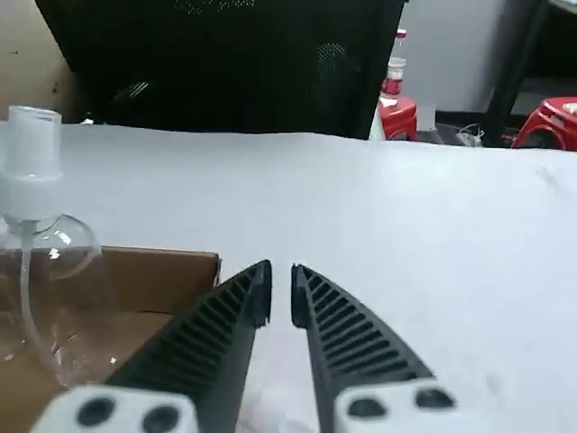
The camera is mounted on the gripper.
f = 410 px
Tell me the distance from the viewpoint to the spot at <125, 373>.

roughly 8.5cm

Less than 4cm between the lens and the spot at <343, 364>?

no

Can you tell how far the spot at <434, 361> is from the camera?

roughly 26.5cm

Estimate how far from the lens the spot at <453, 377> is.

roughly 25.7cm

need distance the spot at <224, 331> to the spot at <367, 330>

roughly 3.6cm

